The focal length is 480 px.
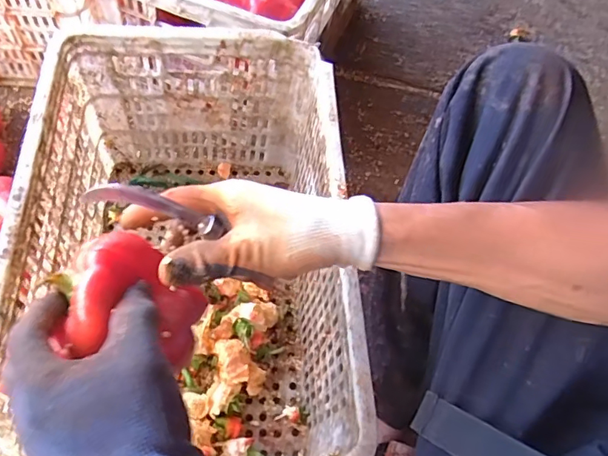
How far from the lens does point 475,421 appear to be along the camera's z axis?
1.237 ft

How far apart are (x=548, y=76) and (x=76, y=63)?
0.540 metres

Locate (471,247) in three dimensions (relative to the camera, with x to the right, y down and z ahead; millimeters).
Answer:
(115, 14, 357)

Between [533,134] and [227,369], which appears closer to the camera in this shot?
[533,134]

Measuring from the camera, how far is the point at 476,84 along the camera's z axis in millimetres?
437

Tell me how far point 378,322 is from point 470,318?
0.157 metres

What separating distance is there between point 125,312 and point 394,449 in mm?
375

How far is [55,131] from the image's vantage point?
0.548 metres

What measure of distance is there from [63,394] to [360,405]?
255 mm

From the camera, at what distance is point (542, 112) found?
429mm

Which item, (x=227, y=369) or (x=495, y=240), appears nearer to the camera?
(x=495, y=240)

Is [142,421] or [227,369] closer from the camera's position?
[142,421]

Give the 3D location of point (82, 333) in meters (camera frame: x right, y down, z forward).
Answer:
(-0.146, 0.069, 0.302)

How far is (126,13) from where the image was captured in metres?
0.695

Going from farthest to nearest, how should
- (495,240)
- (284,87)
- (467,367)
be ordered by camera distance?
(284,87)
(467,367)
(495,240)

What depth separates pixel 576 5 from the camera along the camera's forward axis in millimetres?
1162

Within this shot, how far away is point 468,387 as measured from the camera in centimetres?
39.5

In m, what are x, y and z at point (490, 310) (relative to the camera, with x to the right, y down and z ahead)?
(0.148, 0.067, 0.413)

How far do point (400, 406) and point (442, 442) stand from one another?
206 millimetres

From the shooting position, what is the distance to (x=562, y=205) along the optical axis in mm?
368

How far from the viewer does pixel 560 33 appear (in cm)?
118.2

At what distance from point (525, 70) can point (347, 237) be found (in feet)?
0.718

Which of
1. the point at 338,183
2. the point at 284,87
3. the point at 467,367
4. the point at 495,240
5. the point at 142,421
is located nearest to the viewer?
the point at 142,421
